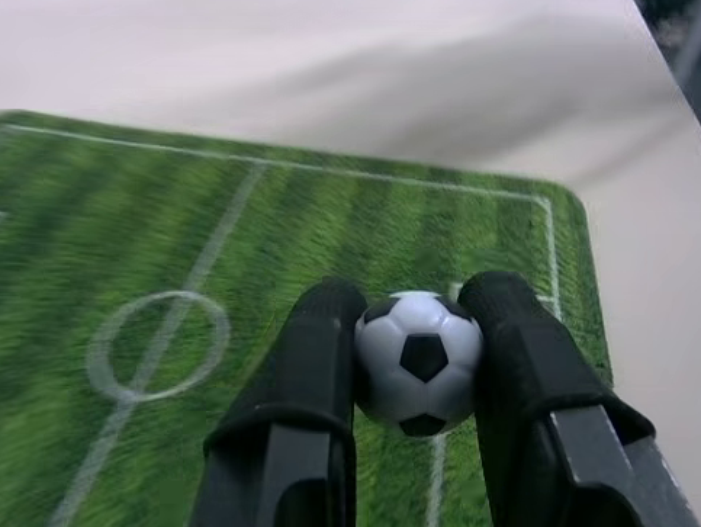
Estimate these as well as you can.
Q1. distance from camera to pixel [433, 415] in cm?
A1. 8.0

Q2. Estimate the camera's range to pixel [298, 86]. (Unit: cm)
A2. 27.5

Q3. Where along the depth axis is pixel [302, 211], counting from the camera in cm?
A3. 19.9

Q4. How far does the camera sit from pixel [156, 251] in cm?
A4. 18.3

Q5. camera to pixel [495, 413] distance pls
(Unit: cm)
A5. 7.4

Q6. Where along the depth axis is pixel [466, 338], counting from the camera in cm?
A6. 8.1

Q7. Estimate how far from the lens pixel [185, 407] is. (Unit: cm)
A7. 13.7

